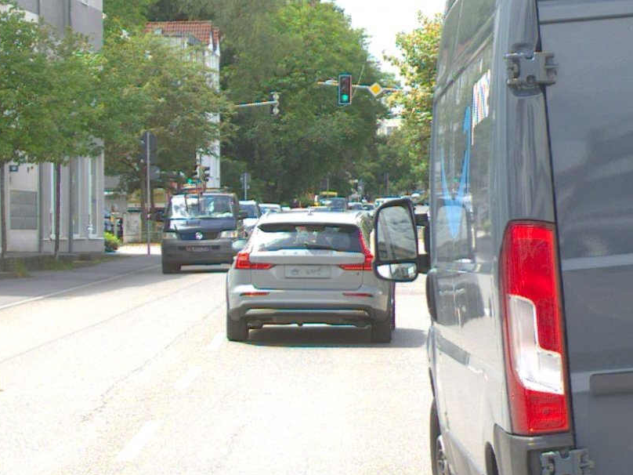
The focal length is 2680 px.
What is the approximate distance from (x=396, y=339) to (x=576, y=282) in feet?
73.5

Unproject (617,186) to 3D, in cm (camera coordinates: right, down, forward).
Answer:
(84, -14, 744)

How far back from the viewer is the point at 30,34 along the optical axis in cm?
6004

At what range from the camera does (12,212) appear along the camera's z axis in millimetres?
67893

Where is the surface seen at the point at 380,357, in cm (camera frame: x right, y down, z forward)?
(66, 123, 2779)

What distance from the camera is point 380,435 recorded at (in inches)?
724

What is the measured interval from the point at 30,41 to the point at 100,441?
140 feet

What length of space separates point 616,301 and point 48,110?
53.0m

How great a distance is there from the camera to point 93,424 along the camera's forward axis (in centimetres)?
1971

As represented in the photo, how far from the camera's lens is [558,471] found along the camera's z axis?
7404mm

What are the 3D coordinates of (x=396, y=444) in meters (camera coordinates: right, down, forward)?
(0.53, 1.36, 17.80)

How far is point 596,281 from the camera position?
24.3 ft

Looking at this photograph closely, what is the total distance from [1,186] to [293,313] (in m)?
38.4

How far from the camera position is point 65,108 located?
59.6 metres

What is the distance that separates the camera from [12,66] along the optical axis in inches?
2341

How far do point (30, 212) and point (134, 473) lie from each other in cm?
5471

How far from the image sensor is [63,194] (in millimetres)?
74073
